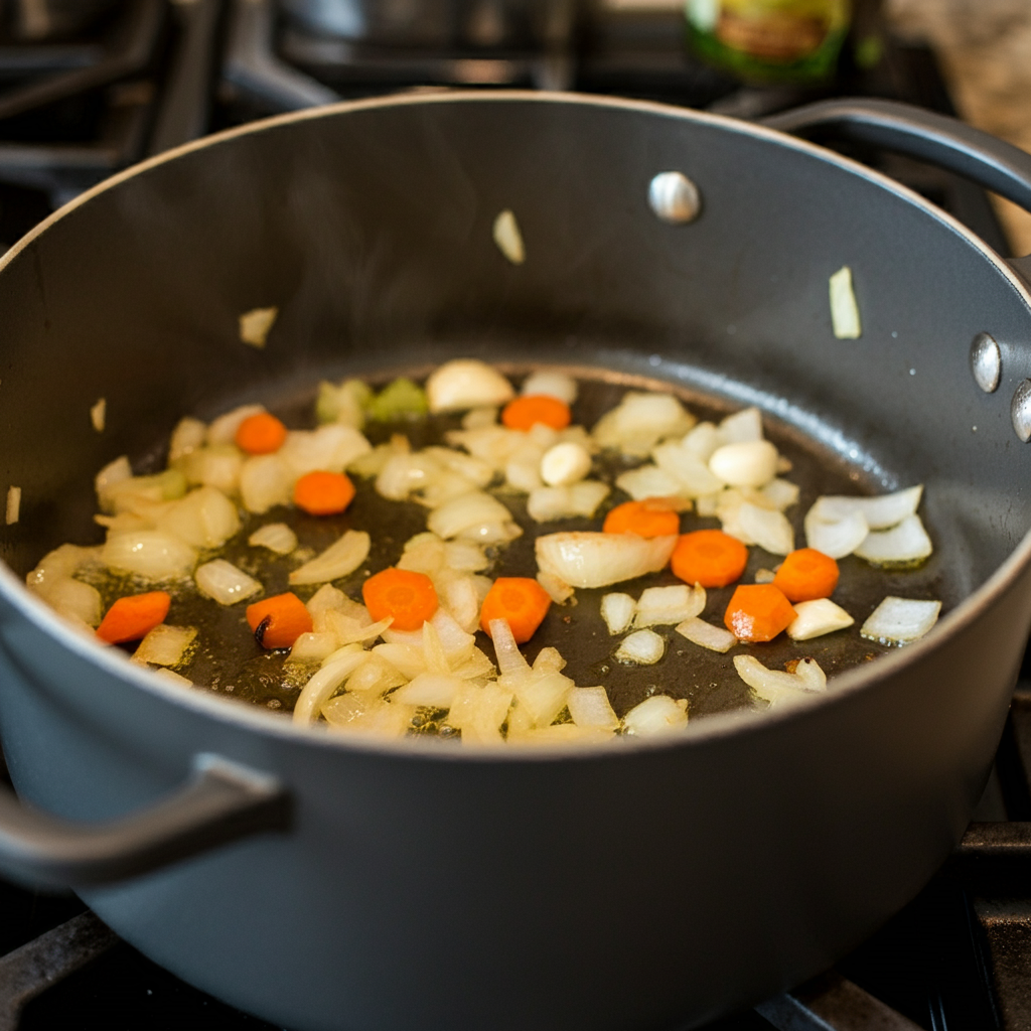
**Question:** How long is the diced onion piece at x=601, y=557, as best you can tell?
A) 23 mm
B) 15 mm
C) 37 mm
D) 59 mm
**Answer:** C

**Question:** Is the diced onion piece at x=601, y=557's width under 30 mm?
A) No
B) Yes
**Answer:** B

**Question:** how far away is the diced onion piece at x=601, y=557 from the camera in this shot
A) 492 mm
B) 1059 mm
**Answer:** A

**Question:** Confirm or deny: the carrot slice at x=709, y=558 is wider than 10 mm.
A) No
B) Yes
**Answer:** B

